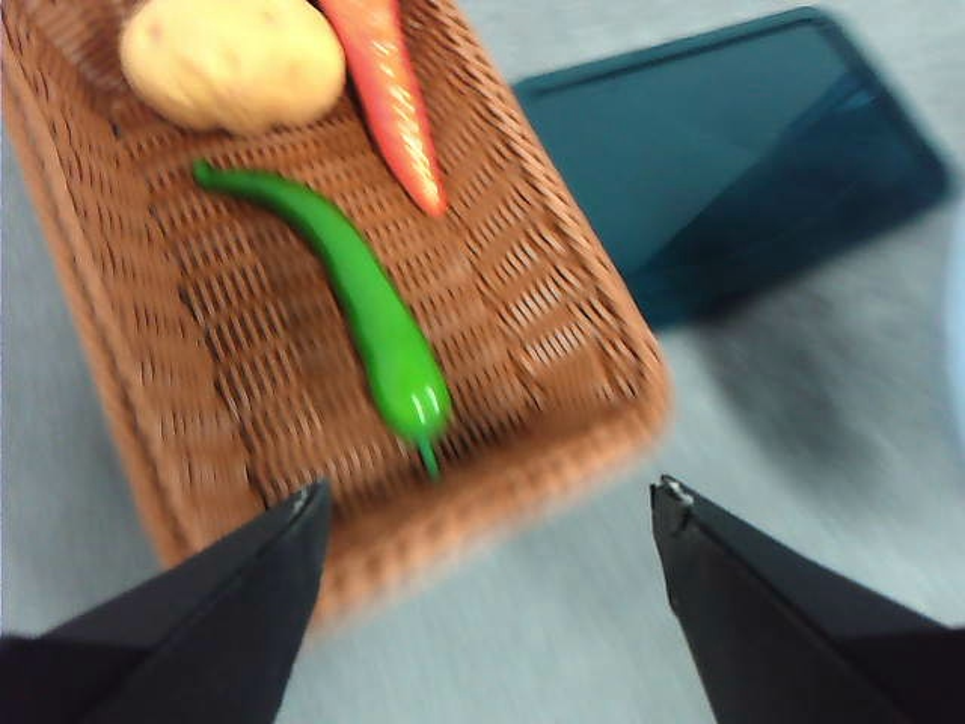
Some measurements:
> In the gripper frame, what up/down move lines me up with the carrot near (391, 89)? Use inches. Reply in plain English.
The TCP, moving up or down in the end effector's frame to center on the carrot near (391, 89), needs to go 3.1 in up.
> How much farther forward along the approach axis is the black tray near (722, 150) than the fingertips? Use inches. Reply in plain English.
Projected onto the approach axis, the distance from the fingertips to the black tray near (722, 150) comes to 12.4 in.
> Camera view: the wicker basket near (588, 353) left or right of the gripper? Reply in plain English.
Horizontally, the wicker basket near (588, 353) is offset from the gripper to the right.
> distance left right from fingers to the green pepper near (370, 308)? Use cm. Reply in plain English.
With respect to the gripper tips, the lateral displacement of the green pepper near (370, 308) is 5.2 cm left.
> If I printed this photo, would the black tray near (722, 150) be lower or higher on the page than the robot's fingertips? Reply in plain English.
In the photo, the black tray near (722, 150) appears higher than the robot's fingertips.
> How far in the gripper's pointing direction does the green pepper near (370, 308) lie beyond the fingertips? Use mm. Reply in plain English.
Measured along the approach axis, the fingertips are short of the green pepper near (370, 308) by 161 mm.
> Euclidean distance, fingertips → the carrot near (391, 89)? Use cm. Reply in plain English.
Right now, the carrot near (391, 89) is 24.6 cm from the gripper tips.
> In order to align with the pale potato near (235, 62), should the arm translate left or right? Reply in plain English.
To grasp the pale potato near (235, 62), the jaws have to slide left.
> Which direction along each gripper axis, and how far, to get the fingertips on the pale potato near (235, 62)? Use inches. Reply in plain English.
Measured from the fingertips in the gripper's own frame, the pale potato near (235, 62) lies 4.2 in left, 3.5 in up and 7.8 in forward.
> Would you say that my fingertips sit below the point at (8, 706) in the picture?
No.
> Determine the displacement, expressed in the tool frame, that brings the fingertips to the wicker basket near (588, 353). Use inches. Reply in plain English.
In the end effector's frame, the offset from the fingertips to the wicker basket near (588, 353) is 1.6 in right, 1.1 in down and 6.4 in forward.
